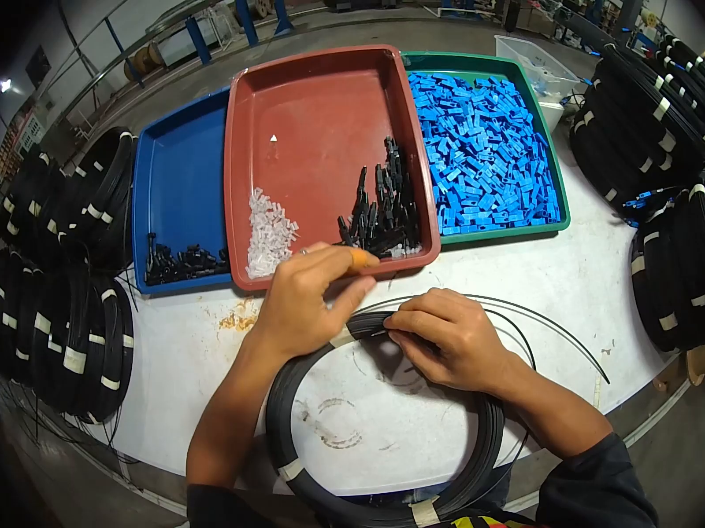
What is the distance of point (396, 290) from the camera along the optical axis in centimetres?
34.4

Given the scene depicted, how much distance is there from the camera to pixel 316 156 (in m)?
0.368

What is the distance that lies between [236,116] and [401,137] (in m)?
0.247

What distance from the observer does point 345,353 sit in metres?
0.320

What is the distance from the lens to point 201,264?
0.379 meters

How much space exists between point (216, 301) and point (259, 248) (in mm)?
107

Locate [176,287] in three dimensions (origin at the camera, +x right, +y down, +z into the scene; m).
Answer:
(-0.283, 0.036, 0.367)

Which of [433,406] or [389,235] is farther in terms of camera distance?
[389,235]

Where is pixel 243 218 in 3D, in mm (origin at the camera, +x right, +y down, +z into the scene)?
(-151, -62, 352)

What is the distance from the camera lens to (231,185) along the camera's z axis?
1.081 ft

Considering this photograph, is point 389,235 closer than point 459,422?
No

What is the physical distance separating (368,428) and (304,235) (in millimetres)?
265

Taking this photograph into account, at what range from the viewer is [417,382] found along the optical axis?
293mm

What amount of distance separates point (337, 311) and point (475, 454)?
245 mm

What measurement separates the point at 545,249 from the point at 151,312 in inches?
25.95

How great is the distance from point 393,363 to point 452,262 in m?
0.155

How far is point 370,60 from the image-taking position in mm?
336

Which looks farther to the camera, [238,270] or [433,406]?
[238,270]

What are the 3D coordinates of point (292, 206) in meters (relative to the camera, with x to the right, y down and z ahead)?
(-0.086, -0.081, 0.372)

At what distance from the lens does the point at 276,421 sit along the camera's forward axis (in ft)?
0.848

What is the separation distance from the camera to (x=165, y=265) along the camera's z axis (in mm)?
379
